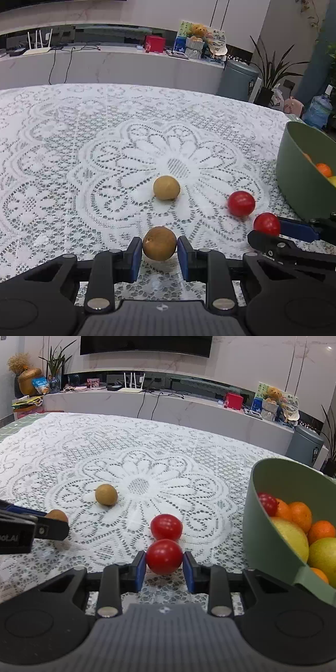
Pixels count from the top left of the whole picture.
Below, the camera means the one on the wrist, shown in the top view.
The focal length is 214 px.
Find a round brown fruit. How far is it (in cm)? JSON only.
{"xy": [160, 243], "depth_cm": 14.7}
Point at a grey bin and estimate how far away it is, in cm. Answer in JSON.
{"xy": [239, 77], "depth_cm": 124.7}
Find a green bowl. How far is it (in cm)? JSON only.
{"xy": [301, 183], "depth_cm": 21.3}
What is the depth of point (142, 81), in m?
1.37
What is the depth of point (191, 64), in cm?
133.7
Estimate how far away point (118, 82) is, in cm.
134.4
